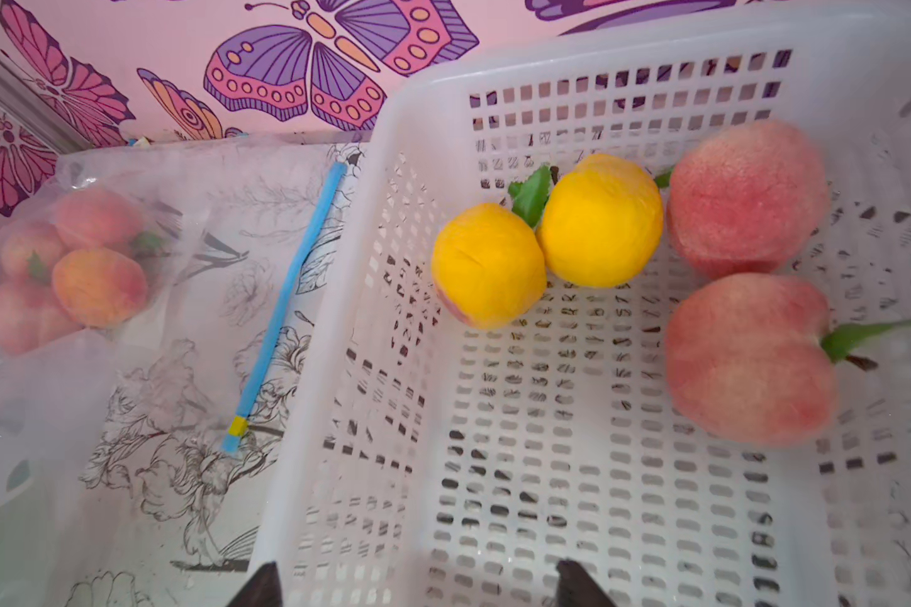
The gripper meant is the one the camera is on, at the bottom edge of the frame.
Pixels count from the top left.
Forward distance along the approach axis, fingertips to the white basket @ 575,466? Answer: 13 cm
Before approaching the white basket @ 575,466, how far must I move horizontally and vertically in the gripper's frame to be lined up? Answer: Right by 9 cm and down by 8 cm
